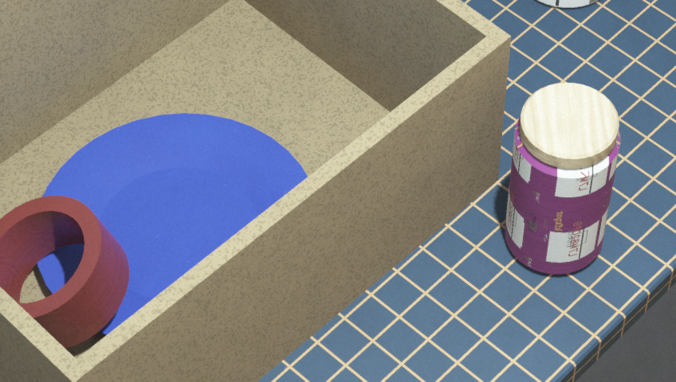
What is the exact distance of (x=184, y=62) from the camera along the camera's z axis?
1.481 metres

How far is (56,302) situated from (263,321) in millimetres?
146

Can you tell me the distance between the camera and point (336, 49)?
1451 millimetres

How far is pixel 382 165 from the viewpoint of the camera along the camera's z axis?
124.2 cm

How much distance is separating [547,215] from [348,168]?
16.8 cm

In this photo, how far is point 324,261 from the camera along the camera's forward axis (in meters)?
1.265

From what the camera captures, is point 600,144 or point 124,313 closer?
point 600,144

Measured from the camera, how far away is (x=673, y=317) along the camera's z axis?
95.93 inches

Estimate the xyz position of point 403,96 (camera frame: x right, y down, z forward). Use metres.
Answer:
(0.052, -0.074, 1.414)

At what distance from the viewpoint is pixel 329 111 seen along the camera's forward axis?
1448 mm

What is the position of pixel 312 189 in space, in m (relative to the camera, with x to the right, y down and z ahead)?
(-0.017, -0.001, 1.194)

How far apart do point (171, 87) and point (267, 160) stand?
11.7cm

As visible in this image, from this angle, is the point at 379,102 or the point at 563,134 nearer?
the point at 563,134

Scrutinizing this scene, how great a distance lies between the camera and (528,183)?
1.276 metres

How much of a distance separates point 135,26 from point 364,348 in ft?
1.090

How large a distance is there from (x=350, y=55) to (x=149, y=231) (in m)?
0.218

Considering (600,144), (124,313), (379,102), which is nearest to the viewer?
(600,144)

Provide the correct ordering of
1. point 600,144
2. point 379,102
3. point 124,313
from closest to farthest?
point 600,144, point 124,313, point 379,102

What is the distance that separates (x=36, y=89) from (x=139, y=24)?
0.105 metres

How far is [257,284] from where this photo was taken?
47.70 inches

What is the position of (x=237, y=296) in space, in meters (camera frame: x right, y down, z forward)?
(-0.067, 0.070, 1.200)

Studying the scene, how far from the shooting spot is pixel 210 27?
4.933 ft

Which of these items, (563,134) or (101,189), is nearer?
(563,134)
